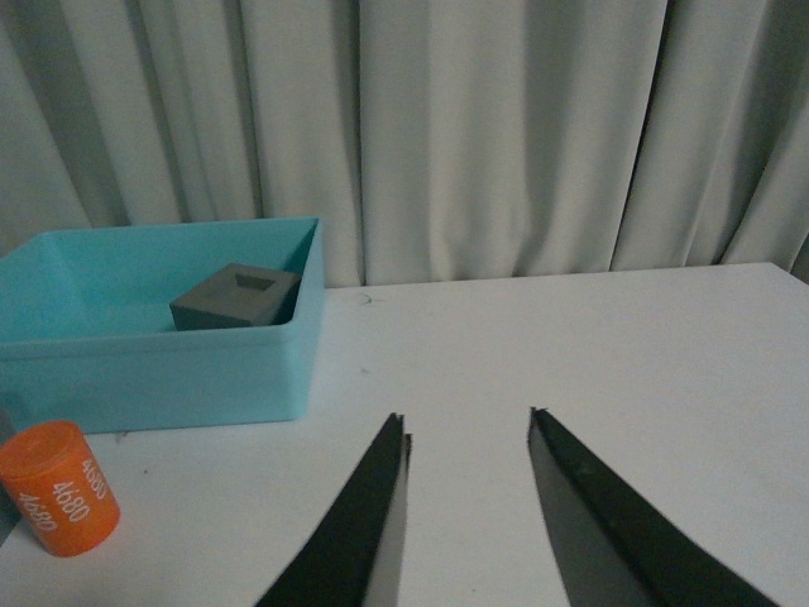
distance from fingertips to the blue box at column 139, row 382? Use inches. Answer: 15.0 inches
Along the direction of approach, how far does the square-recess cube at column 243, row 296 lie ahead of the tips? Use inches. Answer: 13.1 inches
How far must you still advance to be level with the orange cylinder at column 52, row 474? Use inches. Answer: 5.3 inches
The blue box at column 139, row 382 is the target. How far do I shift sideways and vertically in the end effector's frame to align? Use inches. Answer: 8.8 inches left / 7.3 inches down
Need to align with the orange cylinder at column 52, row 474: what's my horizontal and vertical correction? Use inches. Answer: 8.8 inches left / 6.6 inches down
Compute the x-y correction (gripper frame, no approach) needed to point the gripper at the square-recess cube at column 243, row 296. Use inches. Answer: 6.3 inches left / 6.0 inches down
